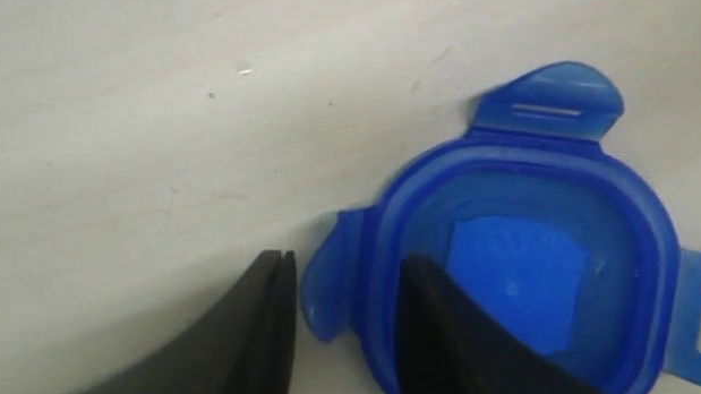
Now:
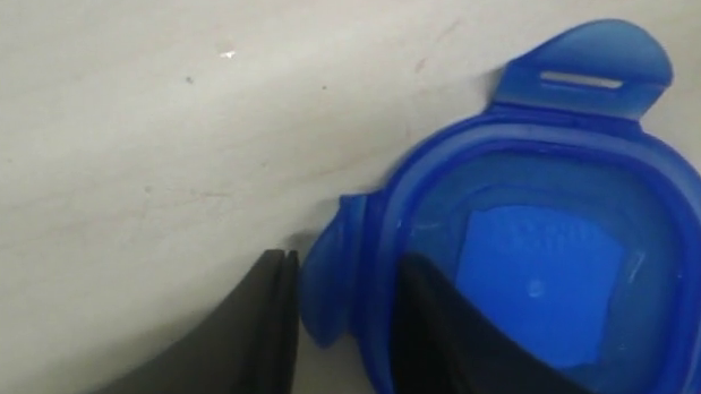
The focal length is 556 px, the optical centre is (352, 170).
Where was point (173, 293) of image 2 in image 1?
[194, 282]
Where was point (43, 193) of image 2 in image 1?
[79, 192]
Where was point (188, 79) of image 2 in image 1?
[210, 94]
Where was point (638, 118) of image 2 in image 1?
[598, 140]
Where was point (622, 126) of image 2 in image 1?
[584, 147]
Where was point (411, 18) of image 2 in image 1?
[408, 45]
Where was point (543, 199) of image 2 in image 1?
[518, 207]
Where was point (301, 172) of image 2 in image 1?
[309, 178]
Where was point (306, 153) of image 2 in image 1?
[313, 161]
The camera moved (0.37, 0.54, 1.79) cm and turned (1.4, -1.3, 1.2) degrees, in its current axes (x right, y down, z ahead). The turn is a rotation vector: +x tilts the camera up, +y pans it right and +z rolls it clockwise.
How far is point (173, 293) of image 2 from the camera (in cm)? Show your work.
Same point in image 1: (194, 282)
Lens distortion: small
Without the rotation = (194, 282) rotated by (-1.4, 1.3, -1.2) degrees = (209, 299)
Parallax in x = 209 - 173 = 36 px
Pixels from centre = 209 - 352 = -143 px
Depth = (focal length × move right - pixels from centre × move ahead) / parallax = (556 × 0.37 - (-143) × 1.79) / 36 = (205.72 - (-255.97)) / 36 = 461.69 / 36 = 12.8 cm
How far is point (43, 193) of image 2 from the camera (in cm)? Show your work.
Same point in image 1: (79, 192)
Lens distortion: small
Without the rotation = (79, 192) rotated by (-1.4, 1.3, -1.2) degrees = (95, 211)
Parallax in x = 95 - 43 = 52 px
Pixels from centre = 95 - 352 = -257 px
Depth = (focal length × move right - pixels from centre × move ahead) / parallax = (556 × 0.37 - (-257) × 1.79) / 52 = (205.72 - (-460.03)) / 52 = 665.75 / 52 = 12.8 cm
